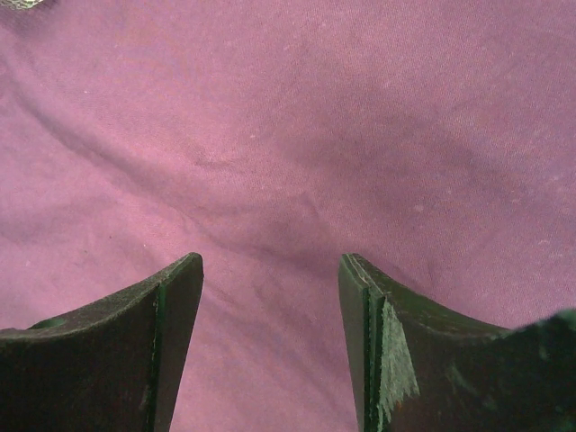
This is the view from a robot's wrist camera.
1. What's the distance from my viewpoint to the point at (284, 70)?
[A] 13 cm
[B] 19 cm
[B] 19 cm
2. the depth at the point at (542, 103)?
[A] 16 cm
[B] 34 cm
[A] 16 cm
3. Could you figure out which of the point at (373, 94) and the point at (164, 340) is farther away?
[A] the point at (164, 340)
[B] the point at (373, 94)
[B] the point at (373, 94)
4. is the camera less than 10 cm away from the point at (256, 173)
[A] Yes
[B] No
[B] No
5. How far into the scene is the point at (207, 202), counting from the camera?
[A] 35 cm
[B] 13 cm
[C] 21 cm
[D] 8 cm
[C] 21 cm
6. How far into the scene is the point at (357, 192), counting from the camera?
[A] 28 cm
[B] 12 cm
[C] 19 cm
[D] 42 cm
[C] 19 cm
